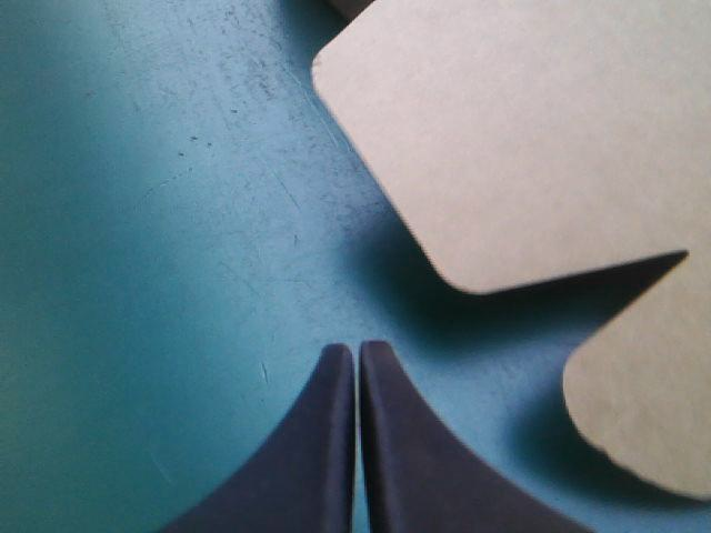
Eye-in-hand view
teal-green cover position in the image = [168, 223]
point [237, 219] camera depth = 290 millimeters.
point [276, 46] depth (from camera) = 362 millimeters.
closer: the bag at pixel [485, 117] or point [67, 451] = Not in the image.
